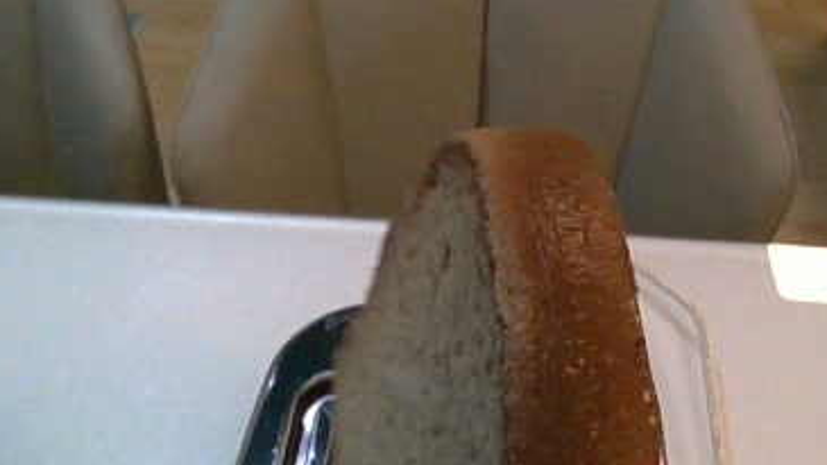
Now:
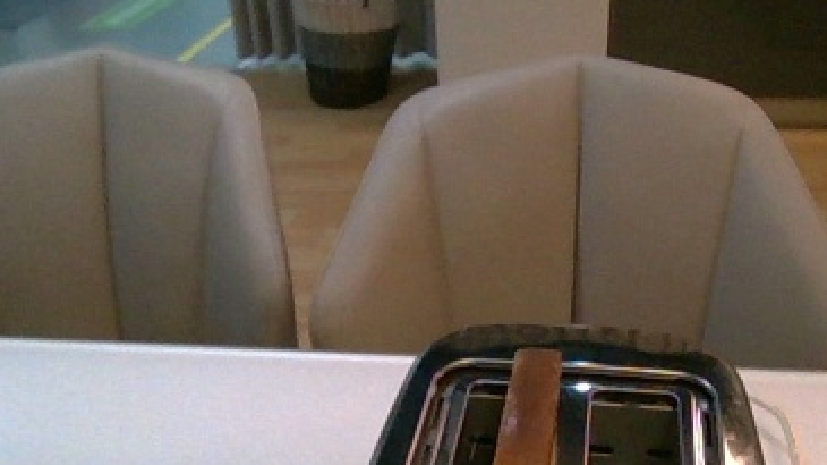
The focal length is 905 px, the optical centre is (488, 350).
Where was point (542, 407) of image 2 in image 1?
out of view
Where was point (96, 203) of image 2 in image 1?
out of view
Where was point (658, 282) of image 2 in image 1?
[575, 109]
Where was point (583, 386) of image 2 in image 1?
hidden
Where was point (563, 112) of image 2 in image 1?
out of view
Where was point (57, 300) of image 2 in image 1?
out of view
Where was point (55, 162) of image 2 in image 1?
out of view
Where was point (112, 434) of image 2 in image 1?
out of view
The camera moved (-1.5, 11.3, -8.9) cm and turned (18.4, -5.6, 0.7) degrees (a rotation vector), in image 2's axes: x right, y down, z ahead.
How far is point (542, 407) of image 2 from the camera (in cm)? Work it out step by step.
Match in image 1: out of view, so can't triangulate
Depth by eye ≈ 33.1 cm
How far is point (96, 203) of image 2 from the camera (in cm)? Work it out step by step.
Match in image 1: out of view, so can't triangulate
Depth by eye ≈ 95.8 cm
